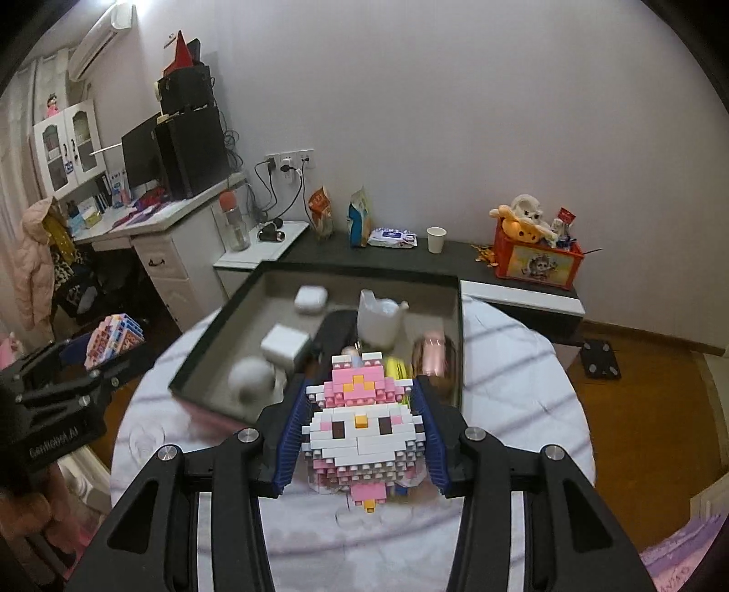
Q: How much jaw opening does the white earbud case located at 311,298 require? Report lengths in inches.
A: Roughly 1.8 in.
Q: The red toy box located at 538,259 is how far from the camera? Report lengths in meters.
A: The camera is 0.833 m from the red toy box located at 538,259.
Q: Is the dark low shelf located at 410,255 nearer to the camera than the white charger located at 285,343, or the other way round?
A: The nearer one is the white charger.
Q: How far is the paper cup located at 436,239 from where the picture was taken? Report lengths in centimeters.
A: Maybe 102.7 cm.
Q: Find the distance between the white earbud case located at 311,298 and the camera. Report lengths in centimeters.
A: About 37.7 cm.
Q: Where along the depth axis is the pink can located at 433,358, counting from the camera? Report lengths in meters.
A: Roughly 0.261 m.
